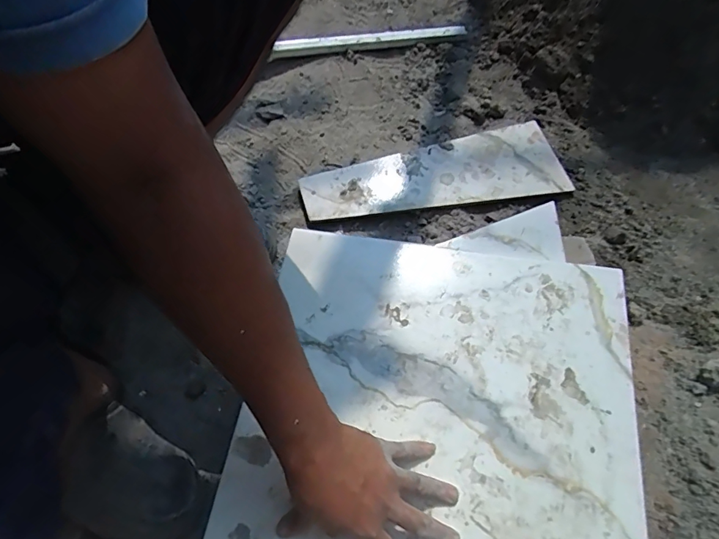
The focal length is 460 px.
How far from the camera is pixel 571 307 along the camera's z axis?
523mm

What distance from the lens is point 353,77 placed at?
85.3cm

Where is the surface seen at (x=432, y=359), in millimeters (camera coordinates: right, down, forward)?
(79, 97, 499)

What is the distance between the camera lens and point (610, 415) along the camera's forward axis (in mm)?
465

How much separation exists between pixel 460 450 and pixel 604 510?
140mm

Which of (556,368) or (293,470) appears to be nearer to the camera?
(293,470)

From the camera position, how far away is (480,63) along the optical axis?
0.883 m

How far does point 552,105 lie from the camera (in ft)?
2.661

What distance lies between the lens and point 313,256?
56.5 centimetres

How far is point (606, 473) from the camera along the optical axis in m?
0.442

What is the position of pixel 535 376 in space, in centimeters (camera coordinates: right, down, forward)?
(18.7, 11.4, 48.6)

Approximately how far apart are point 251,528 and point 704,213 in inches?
29.49

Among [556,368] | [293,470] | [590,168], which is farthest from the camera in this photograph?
[590,168]

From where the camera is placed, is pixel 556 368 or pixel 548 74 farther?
pixel 548 74

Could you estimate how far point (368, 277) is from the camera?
1.806ft

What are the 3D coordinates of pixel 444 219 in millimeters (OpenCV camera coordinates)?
(129, -76, 697)

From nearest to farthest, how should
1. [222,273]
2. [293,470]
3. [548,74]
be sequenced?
1. [222,273]
2. [293,470]
3. [548,74]

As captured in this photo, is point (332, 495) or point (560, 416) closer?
point (332, 495)

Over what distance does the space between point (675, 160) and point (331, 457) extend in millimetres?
739

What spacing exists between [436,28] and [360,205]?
0.448 meters

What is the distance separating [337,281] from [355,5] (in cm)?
67.6

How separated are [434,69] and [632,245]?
47.5cm

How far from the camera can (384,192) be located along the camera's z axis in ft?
2.324
